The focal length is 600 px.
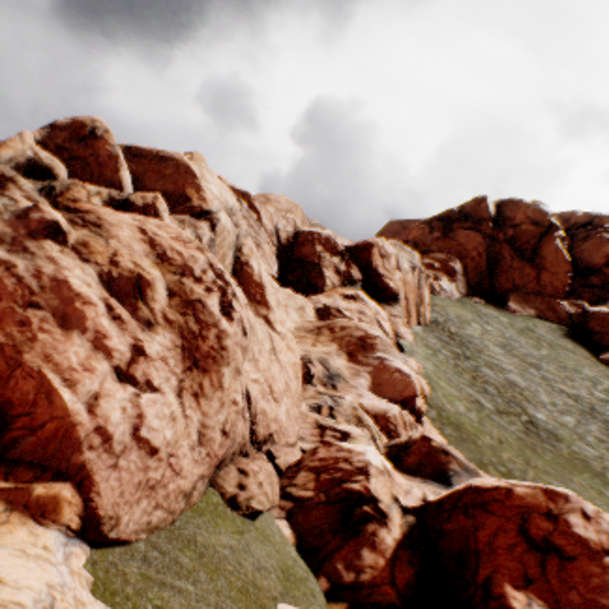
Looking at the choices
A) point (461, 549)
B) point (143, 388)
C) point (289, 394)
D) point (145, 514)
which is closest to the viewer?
point (145, 514)

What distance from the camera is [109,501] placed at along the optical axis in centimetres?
950

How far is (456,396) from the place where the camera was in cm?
3523

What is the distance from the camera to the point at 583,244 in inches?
2896

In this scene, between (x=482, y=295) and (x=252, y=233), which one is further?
(x=482, y=295)

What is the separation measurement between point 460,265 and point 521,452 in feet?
96.2

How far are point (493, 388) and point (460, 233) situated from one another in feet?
90.1

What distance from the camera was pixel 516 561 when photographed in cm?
1237

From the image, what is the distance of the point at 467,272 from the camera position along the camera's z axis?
60931 millimetres

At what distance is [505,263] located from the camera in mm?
62552

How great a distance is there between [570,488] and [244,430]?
77.3 ft

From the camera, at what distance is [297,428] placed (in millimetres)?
18604

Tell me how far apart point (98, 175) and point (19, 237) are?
493 centimetres

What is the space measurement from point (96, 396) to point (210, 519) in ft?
11.2

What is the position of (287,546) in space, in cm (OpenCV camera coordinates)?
(-37, 527, 1254)

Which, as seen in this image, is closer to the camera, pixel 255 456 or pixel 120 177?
pixel 255 456

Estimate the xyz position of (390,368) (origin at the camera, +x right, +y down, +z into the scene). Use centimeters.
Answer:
(366, 296, 2728)

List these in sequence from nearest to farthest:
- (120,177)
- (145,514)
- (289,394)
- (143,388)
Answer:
(145,514), (143,388), (120,177), (289,394)

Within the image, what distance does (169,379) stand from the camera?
11.5m

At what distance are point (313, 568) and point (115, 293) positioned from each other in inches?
285

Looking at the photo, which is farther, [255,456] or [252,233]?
[252,233]

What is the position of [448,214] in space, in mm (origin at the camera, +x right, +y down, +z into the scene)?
(14275, -8720, 66816)

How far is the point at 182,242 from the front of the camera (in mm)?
14125
